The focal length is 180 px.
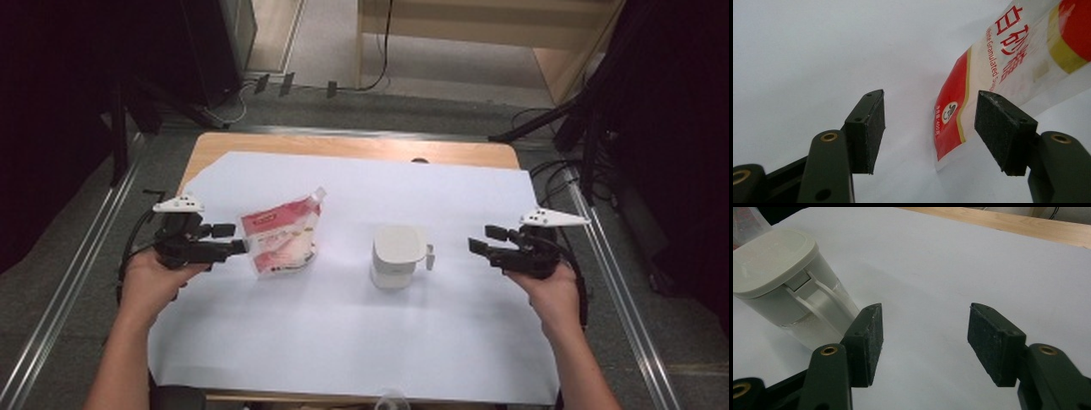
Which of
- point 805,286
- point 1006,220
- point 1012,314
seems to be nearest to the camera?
point 805,286

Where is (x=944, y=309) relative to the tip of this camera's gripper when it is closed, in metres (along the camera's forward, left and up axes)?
(0.110, -0.031, 0.005)

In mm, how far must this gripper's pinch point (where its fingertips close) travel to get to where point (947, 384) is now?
88

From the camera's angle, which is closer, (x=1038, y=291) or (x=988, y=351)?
(x=988, y=351)

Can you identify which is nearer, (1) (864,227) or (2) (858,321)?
(2) (858,321)

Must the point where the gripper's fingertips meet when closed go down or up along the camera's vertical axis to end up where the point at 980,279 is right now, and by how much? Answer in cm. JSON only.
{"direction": "up", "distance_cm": 4.5}

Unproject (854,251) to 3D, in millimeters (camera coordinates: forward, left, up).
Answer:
(347, 109, 108)

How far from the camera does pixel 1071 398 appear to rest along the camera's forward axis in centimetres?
4.8

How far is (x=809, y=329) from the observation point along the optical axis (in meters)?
0.175

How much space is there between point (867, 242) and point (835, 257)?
2.63 inches

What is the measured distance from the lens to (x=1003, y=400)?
0.152 m

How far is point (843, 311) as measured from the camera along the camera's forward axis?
15.7cm

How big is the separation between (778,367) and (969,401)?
21.6 centimetres

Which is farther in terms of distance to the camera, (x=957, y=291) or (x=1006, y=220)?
(x=1006, y=220)

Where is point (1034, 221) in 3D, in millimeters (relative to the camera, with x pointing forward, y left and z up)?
(330, -223, 156)

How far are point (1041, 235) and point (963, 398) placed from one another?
295 millimetres

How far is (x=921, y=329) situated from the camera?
211mm

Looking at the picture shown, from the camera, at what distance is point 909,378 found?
7.08 inches

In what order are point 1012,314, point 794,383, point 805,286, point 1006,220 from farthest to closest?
point 1006,220 → point 1012,314 → point 805,286 → point 794,383

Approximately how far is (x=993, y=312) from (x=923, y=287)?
16.7 centimetres

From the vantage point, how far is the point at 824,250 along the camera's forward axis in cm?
37.1

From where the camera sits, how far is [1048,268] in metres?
0.230

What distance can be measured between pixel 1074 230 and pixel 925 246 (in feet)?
0.785

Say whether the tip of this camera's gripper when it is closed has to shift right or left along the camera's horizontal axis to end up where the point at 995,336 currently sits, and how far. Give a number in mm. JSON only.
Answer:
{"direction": "right", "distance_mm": 26}

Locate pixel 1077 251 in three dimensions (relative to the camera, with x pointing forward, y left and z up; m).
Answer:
(0.239, -0.217, 0.074)

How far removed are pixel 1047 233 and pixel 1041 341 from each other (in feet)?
0.734

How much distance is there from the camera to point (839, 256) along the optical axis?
34.5 cm
